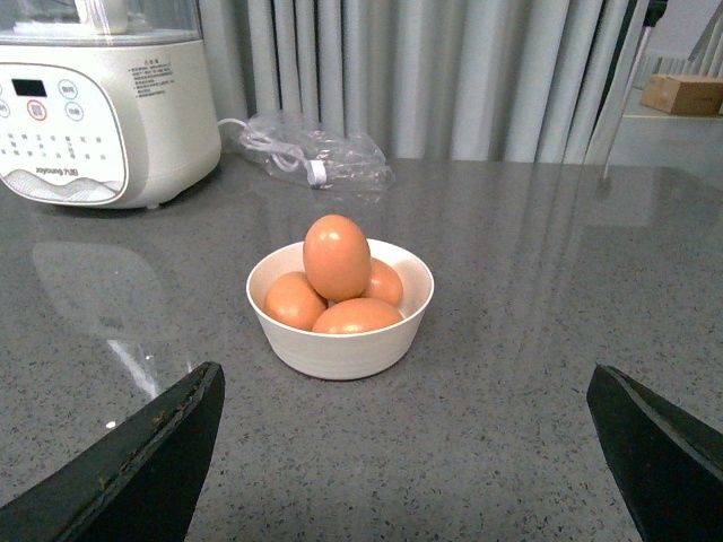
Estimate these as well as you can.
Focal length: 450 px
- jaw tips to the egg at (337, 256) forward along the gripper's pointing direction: 6 in
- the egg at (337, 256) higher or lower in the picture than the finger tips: higher
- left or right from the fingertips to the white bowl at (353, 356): left
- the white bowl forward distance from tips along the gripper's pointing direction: 5 in
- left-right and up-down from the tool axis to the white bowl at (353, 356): 1 in left, then 4 in down
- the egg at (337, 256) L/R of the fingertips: left
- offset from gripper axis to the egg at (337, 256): 1 in left, then 2 in down
